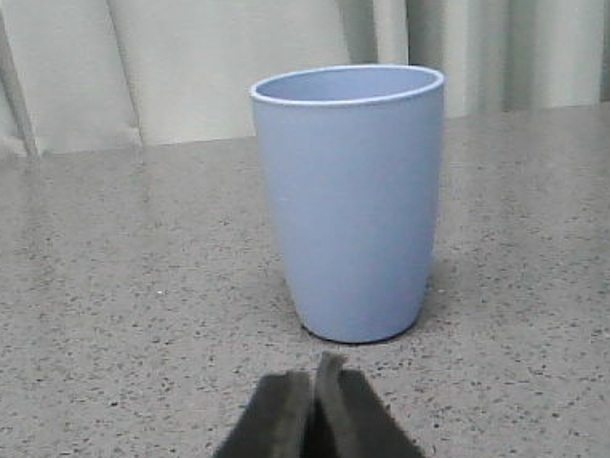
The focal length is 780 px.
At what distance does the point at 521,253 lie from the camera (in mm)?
404

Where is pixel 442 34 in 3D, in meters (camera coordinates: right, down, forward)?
(0.122, -0.173, 0.701)

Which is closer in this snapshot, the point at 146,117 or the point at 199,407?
the point at 199,407

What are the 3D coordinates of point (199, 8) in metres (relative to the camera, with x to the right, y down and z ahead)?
(-0.087, -0.181, 0.652)

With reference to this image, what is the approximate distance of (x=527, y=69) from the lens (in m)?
0.72

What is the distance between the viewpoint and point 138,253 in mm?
445

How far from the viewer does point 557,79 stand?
0.71 m

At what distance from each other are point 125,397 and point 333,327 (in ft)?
0.29

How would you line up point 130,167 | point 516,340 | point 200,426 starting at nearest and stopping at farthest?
point 200,426 < point 516,340 < point 130,167

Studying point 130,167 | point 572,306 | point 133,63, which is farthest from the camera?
point 133,63

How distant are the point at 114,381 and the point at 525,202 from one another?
0.28 meters

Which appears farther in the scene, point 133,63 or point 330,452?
point 133,63

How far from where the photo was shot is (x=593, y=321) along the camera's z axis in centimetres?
33.1

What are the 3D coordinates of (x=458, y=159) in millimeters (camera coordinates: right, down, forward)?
(112, -51, 572)

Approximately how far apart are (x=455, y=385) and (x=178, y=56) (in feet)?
1.49

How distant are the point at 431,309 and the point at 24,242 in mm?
260

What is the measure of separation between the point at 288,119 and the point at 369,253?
2.42 inches

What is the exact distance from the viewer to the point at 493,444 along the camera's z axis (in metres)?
0.26

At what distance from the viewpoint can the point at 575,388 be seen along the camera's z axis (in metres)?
0.28

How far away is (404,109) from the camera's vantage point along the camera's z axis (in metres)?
0.28

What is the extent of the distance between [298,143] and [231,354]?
97mm

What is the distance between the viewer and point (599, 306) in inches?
13.50
